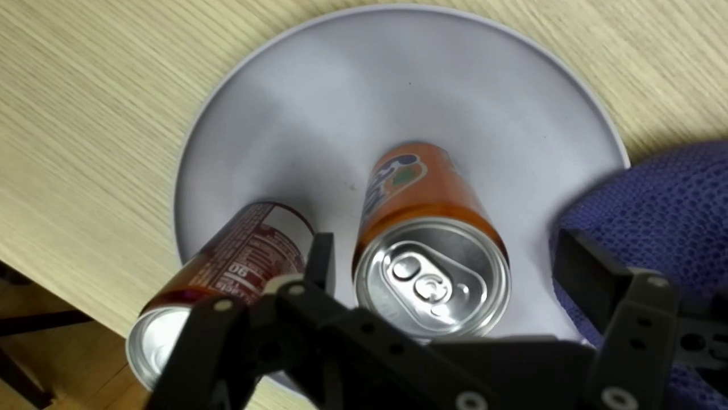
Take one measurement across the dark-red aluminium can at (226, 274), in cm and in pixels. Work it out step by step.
Real span ≈ 10.9 cm
Endpoints: (125, 352), (303, 217)
Span in pixels = sqrt((303 - 125)^2 + (352 - 217)^2) = 223 px
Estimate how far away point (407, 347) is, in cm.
8.3
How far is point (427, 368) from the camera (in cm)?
7.7
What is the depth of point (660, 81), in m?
0.21
